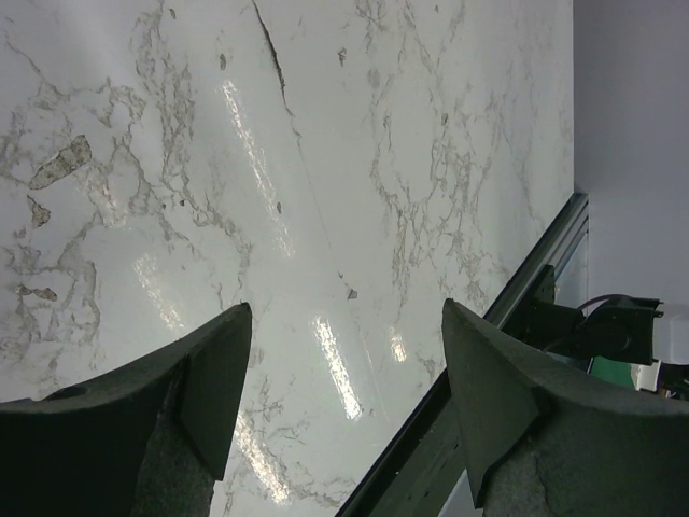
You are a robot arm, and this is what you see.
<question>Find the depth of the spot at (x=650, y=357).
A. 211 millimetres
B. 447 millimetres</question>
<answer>B.</answer>
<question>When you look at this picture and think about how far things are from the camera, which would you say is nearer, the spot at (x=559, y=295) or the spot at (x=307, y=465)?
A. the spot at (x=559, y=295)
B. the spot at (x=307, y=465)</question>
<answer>B.</answer>
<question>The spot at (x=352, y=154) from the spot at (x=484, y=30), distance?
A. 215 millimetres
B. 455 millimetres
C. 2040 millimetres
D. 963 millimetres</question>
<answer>A.</answer>
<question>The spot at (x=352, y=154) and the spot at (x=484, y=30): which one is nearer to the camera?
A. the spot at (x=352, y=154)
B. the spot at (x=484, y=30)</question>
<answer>A.</answer>
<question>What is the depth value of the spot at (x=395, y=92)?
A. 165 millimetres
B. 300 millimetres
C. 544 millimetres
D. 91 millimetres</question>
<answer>B.</answer>
